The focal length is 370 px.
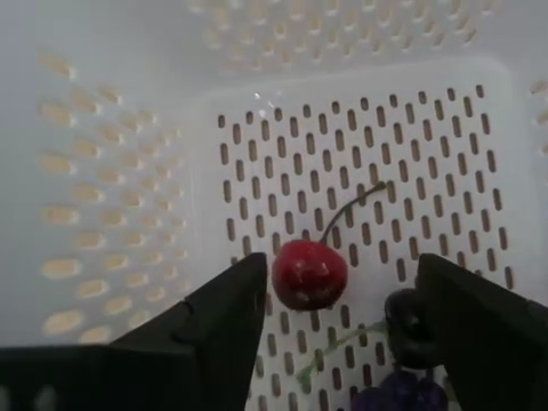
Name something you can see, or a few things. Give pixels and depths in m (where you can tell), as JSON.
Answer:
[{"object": "dark berry", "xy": [407, 323], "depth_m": 0.110}, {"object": "red cherry", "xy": [309, 274]}]

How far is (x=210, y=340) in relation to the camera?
6.4cm

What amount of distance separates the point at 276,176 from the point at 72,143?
0.071 m

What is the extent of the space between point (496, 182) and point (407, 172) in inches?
1.30

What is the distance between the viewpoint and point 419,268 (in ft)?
0.340

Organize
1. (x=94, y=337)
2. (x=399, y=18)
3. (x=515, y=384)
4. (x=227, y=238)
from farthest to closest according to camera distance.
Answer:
1. (x=227, y=238)
2. (x=399, y=18)
3. (x=94, y=337)
4. (x=515, y=384)

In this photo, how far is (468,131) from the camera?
132 millimetres

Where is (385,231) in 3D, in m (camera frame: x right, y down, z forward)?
(0.042, 0.010, 0.134)

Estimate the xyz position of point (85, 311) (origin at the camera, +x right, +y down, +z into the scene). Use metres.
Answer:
(-0.041, 0.023, 0.085)

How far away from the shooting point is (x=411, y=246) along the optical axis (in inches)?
5.24

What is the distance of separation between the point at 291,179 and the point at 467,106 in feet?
0.241

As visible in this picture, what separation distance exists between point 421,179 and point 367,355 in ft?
0.221

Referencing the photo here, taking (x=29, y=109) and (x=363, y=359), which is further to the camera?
(x=363, y=359)

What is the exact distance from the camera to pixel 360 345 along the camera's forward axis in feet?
0.427

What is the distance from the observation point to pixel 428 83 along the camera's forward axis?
0.445 ft

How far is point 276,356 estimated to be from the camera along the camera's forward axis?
0.135 meters

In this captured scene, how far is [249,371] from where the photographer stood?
0.295 ft

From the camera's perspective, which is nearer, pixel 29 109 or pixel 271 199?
pixel 29 109
